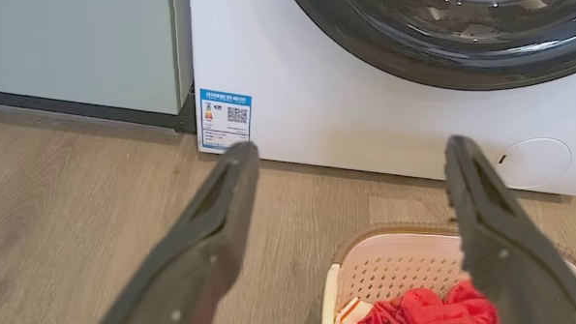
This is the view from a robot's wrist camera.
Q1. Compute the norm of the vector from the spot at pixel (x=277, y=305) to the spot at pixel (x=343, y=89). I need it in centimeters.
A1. Around 27.2 centimeters

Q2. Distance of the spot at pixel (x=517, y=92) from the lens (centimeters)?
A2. Around 56.9 centimeters

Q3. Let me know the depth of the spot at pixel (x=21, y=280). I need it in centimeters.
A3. Around 61.5 centimeters

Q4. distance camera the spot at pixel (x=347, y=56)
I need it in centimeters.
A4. Around 55.9 centimeters

